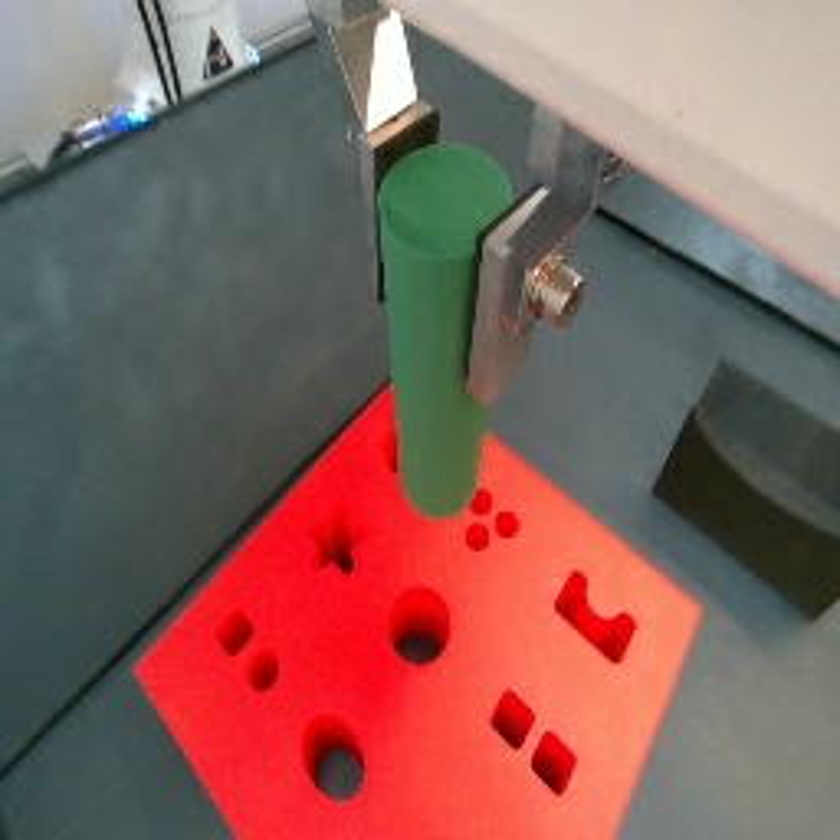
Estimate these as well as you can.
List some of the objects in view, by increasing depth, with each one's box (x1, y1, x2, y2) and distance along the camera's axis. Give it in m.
- red board with holes: [138, 390, 699, 840], 0.281 m
- black curved block: [653, 361, 840, 617], 0.398 m

